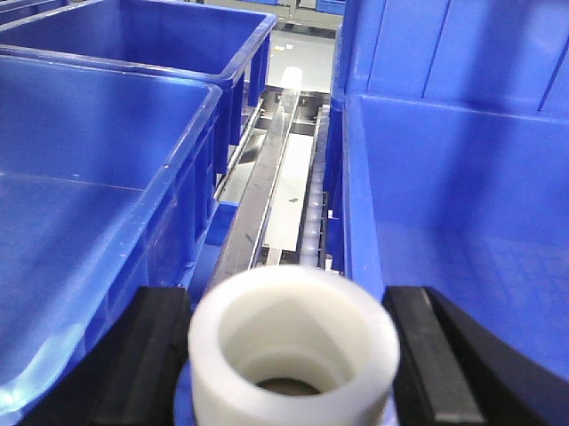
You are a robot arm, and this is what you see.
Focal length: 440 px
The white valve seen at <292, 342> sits 0.110 meters from the camera.
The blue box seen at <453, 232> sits 0.565 meters from the camera.
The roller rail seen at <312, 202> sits 0.638 meters from the camera.
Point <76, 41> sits 0.743 meters from the camera.
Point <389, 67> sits 0.491 meters from the camera.
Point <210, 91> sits 0.464 meters from the camera.
